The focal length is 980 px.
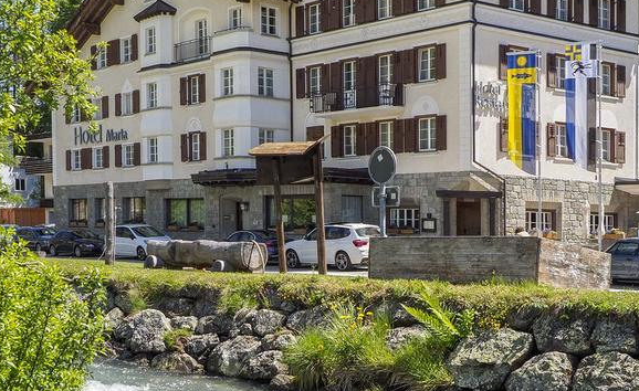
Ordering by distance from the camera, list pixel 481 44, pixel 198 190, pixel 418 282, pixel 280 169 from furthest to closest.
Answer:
pixel 198 190 → pixel 481 44 → pixel 280 169 → pixel 418 282

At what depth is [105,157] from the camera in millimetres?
56377

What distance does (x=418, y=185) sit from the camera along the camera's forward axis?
4294cm

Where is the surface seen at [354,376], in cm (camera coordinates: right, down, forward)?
(60, 311, 1686)

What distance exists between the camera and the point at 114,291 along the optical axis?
2319cm

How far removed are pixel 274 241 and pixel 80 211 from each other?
78.4ft

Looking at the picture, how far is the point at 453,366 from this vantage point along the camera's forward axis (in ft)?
52.4

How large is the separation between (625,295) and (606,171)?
31928 millimetres

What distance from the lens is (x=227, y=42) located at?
47.9 m

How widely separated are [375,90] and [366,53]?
193 centimetres

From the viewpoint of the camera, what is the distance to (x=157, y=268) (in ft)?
84.4

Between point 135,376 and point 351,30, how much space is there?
97.7ft

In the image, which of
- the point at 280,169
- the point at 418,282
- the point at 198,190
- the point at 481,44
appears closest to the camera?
the point at 418,282

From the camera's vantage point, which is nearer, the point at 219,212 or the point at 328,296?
the point at 328,296

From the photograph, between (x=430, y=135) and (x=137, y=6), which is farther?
(x=137, y=6)

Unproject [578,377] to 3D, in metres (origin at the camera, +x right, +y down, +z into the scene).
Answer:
(3.80, 2.69, 14.75)

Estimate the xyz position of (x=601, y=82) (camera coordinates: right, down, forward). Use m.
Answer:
(12.71, -5.06, 46.78)

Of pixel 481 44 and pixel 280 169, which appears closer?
pixel 280 169

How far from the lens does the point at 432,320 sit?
16793 mm

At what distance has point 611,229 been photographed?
154ft

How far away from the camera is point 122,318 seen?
22.0m

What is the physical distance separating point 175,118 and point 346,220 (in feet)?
40.0

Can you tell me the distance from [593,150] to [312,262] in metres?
17.2
